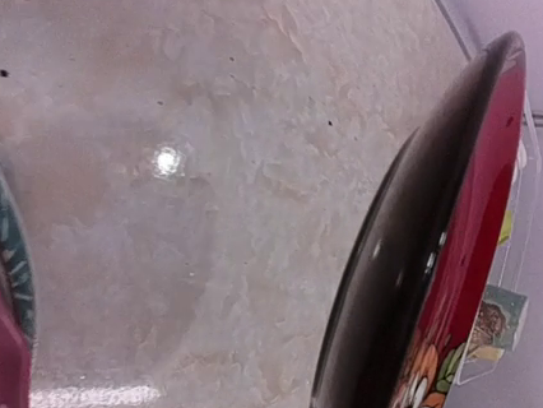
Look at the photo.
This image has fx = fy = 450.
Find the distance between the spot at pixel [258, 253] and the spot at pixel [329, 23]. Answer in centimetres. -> 20.7 cm
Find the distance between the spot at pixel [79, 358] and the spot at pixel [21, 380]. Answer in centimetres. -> 8.7 cm
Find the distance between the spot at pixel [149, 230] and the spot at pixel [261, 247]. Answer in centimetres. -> 10.8 cm
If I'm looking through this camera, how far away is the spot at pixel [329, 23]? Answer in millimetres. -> 373 mm
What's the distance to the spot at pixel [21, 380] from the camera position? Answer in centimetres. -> 15.4 cm
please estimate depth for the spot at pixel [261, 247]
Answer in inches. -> 13.9 in
